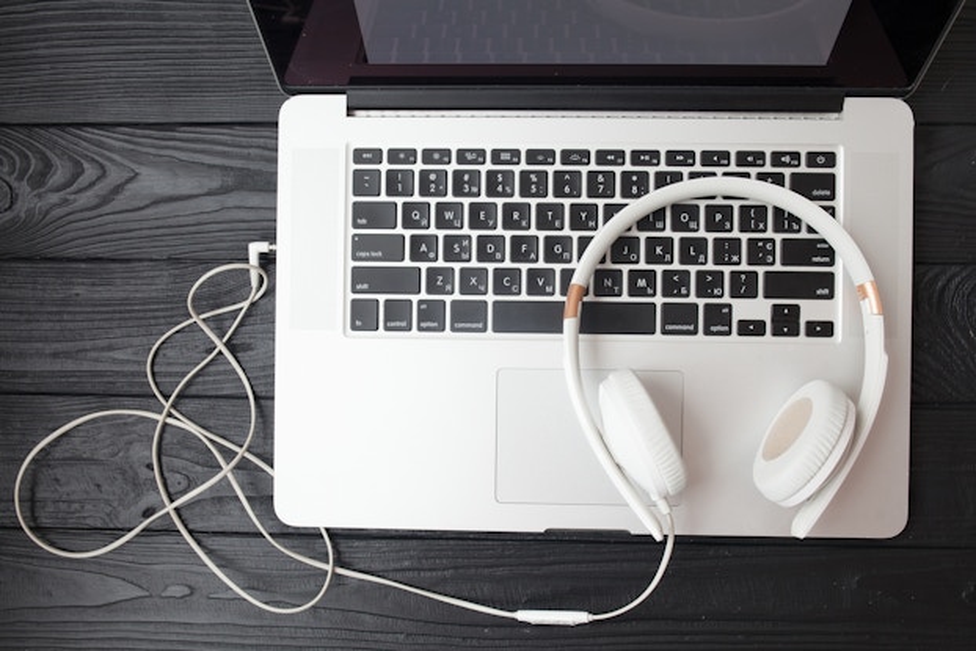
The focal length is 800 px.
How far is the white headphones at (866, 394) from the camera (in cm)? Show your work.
Endpoints: (659, 188), (659, 540)
Actual span: about 23.1 cm
Span in the image = 540 - 188 = 352 px
Distance from the camera = focal length * actual span / span in the image = 800 * 23.1 / 352 = 52.5 cm
